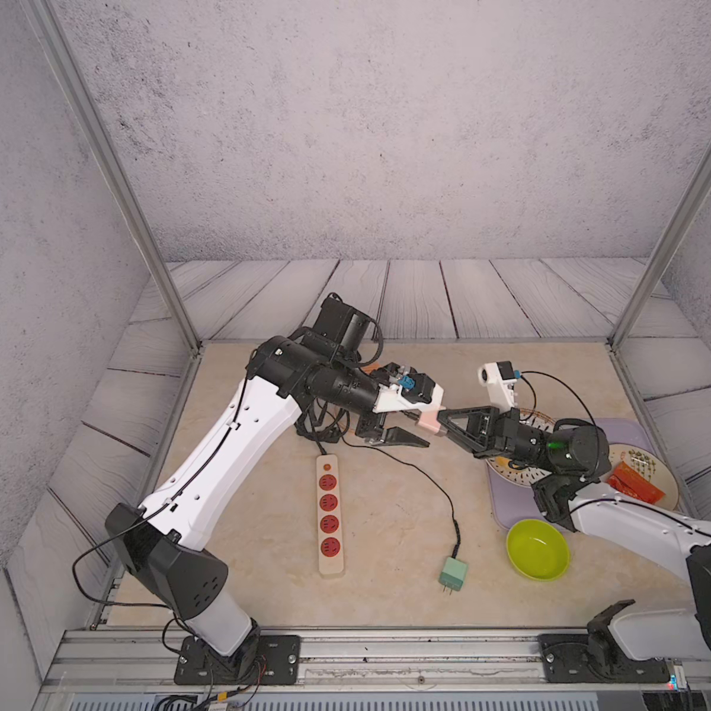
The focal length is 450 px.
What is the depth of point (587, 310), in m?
1.198
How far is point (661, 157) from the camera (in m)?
0.901
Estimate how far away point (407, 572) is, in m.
0.843
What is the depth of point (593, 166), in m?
0.913
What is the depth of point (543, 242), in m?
1.043
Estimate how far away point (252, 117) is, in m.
0.843
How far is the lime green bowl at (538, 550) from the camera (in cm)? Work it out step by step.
Edge pixels: (512, 530), (563, 571)
True span ~ 11.7 cm
Span in pixels = sqrt((563 - 512)**2 + (571 - 530)**2) = 65 px
Depth = focal length * true span / span in pixels = 450 * 11.7 / 65 = 81.0 cm
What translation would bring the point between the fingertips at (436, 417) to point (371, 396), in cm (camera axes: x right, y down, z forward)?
-9.3, -3.2, -5.2
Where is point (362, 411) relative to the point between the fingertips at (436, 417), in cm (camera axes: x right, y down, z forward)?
-10.4, -1.2, -4.6
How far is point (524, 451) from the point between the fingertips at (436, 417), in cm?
13.5
